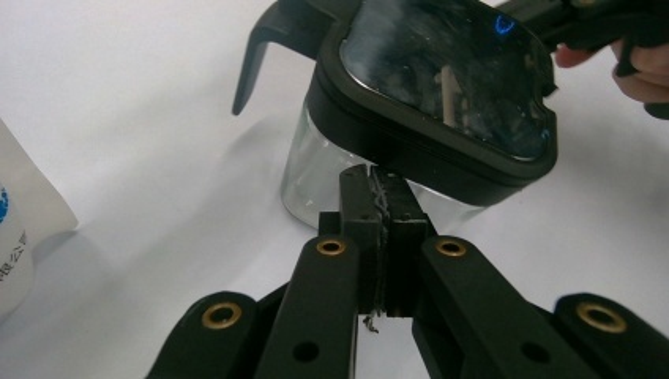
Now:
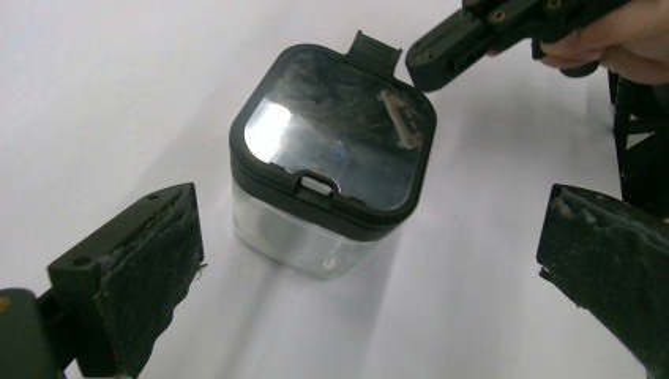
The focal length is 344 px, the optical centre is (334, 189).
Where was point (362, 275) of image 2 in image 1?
hidden
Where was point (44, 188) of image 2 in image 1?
[113, 50]
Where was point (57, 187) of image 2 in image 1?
[125, 52]
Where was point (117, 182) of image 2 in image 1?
[181, 64]
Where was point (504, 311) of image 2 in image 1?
hidden
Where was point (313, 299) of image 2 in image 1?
hidden
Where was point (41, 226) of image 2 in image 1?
[100, 80]
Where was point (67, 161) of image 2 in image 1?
[140, 34]
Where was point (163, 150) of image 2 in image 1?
[232, 50]
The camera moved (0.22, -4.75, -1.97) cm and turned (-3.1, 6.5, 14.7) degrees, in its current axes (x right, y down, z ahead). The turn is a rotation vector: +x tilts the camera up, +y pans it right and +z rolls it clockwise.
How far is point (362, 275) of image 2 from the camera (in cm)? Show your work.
Same point in image 1: hidden, so can't triangulate
Depth by eye ≈ 19.8 cm
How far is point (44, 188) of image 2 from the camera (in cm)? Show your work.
Same point in image 1: (113, 50)
Lens distortion: small
Corrected for the turn = (113, 50) rotated by (3.1, -6.5, -14.7) degrees = (13, 88)
Parallax in y = 88 − 188 = -100 px
Pixels from centre = 88 − 189 = -101 px
Depth = (focal length × move down − pixels from centre × move ahead) ÷ parallax = (344 × (-4.75) − (-101) × (-1.97)) ÷ (-100) = (-1634 − 198.97) ÷ (-100) = -1832.97 ÷ (-100) = 18.3 cm
